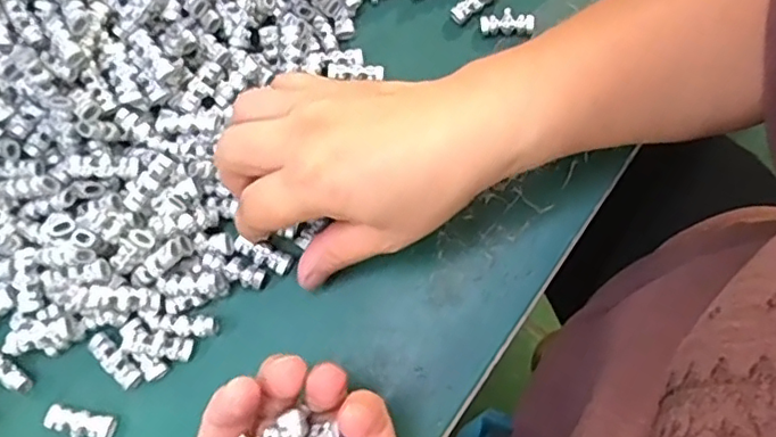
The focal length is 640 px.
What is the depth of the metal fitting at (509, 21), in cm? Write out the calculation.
Edges: (478, 22), (535, 22)
Real span ~ 3.2 cm
Span in the image = 535 - 478 = 57 px
Depth = focal length * real span / span in the image = 640 * 3.2 / 57 = 35.9 cm
